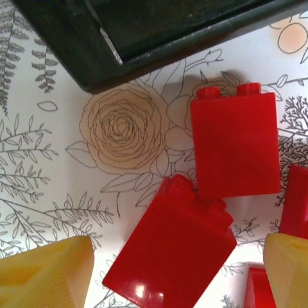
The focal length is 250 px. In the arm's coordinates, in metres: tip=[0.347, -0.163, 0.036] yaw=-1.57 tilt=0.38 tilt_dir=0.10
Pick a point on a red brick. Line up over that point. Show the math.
Red brick: pixel (169, 247)
Where the gripper would land: (179, 244)
Error right in the image ≈ -0.004 m
Error up in the image ≈ -0.001 m
Image right, in the arm's axes = (cos(yaw), sin(yaw)) = (cos(-1.57), sin(-1.57)) = (0.001, -1.000)
Image up, in the arm's axes = (-sin(yaw), cos(yaw)) = (1.000, 0.001)
Move = error right * image right + error up * image up = -0.004 * (0.001, -1.000) + (-0.001) * (1.000, 0.001) = (-0.001, 0.004) m
Goal = tip + move = (0.347, -0.163) + (-0.001, 0.004) = (0.346, -0.159) m
Length of the move = sqrt((-0.001)^2 + 0.004^2) = 0.004 m
Lined up before the move (within 0.02 m)? 0.004 < 0.02, so yes
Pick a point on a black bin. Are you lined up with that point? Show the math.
Black bin: pixel (95, 58)
Where the gripper would land: (179, 244)
Error right in the image ≈ -0.023 m
Error up in the image ≈ 0.064 m
Image right, in the arm's axes = (cos(yaw), sin(yaw)) = (cos(-1.57), sin(-1.57)) = (0.001, -1.000)
Image up, in the arm's axes = (-sin(yaw), cos(yaw)) = (1.000, 0.001)
Move = error right * image right + error up * image up = -0.023 * (0.001, -1.000) + 0.064 * (1.000, 0.001) = (0.064, 0.023) m
Goal = tip + move = (0.347, -0.163) + (0.064, 0.023) = (0.411, -0.140) m
Length of the move = sqrt(0.064^2 + 0.023^2) = 0.068 m
Lined up (within 0.02 m)? 0.068 >= 0.02, so no
